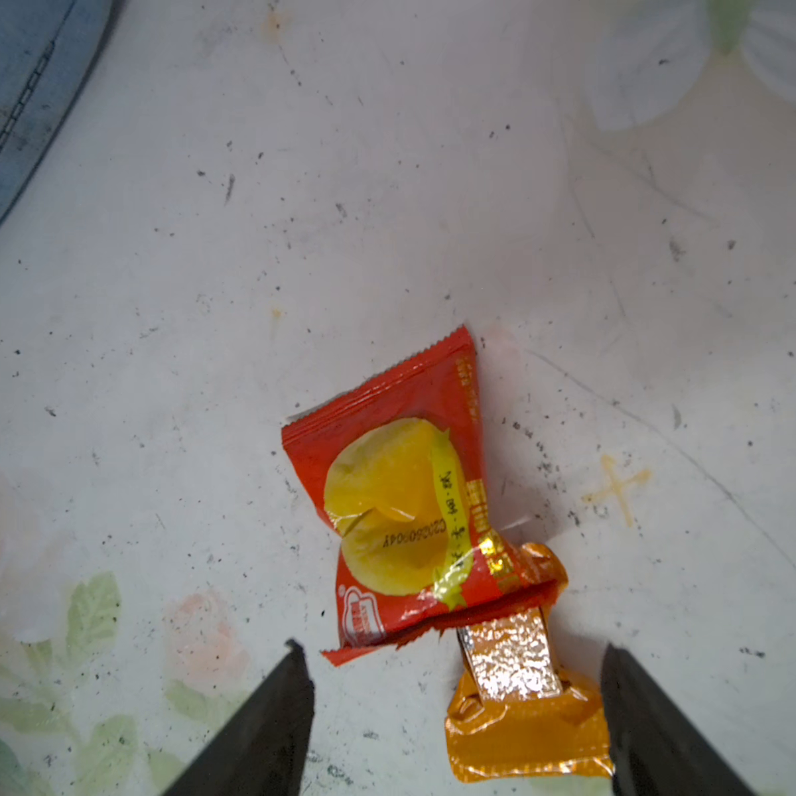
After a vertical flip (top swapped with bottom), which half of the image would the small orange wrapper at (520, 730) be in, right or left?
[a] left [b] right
b
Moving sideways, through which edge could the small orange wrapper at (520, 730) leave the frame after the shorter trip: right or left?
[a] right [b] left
a
